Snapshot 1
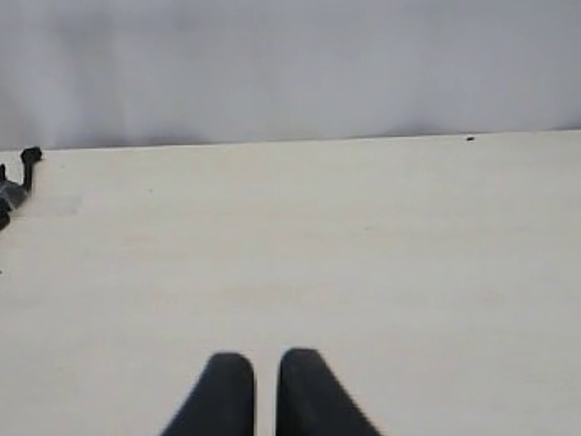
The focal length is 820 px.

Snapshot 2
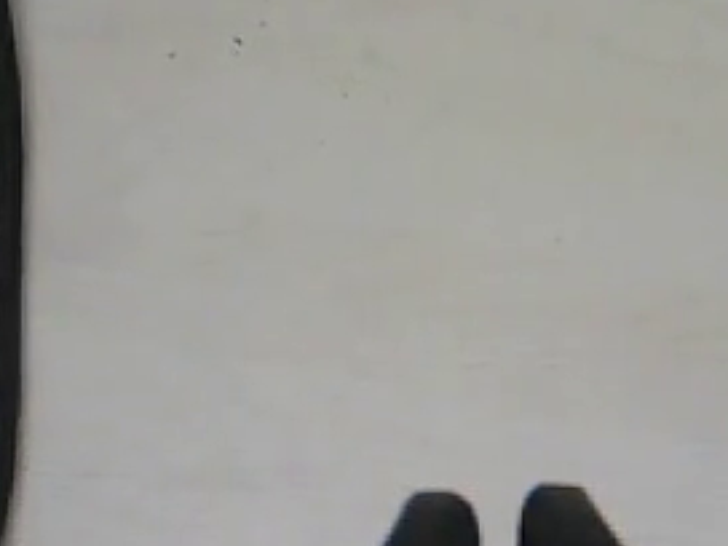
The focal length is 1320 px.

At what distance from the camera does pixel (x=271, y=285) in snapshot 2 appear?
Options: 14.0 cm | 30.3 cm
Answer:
30.3 cm
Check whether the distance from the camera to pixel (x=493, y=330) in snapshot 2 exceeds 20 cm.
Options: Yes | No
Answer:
Yes
